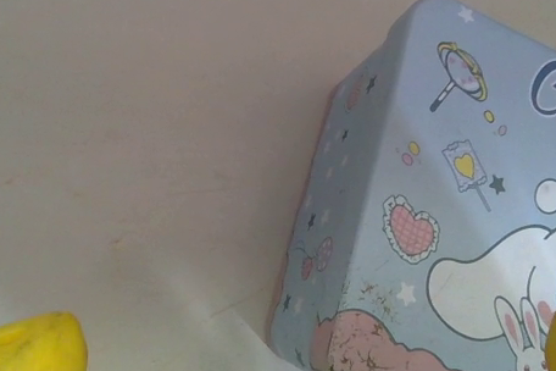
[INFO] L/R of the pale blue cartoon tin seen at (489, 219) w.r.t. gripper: right
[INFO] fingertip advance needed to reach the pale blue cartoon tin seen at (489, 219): 0.05 m
